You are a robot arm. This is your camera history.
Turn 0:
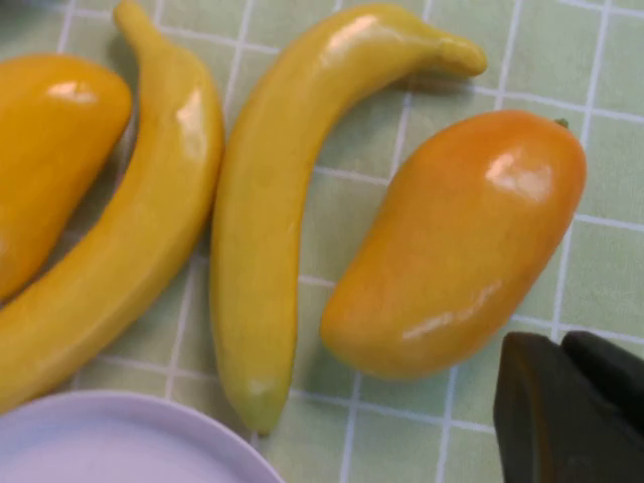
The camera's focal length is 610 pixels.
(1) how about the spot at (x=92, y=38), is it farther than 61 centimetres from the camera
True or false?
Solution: False.
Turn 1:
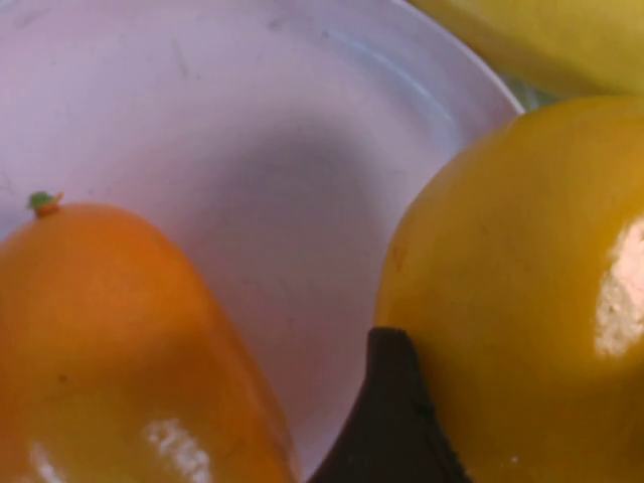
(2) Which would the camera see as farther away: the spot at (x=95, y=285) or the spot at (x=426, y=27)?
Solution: The spot at (x=426, y=27).
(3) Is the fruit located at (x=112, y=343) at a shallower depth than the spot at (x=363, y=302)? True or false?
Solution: True.
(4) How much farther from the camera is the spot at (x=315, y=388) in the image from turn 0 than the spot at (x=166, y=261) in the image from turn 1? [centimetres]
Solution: 13.1 centimetres.
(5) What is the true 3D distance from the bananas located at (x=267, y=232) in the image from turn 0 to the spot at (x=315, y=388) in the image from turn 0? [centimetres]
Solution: 7.5 centimetres.
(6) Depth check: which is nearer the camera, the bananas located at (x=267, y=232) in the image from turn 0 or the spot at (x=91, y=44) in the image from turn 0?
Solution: The bananas located at (x=267, y=232) in the image from turn 0.
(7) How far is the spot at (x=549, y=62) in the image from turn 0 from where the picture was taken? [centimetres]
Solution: 27.3 centimetres.
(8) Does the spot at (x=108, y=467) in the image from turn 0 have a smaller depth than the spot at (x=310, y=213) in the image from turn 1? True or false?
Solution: False.
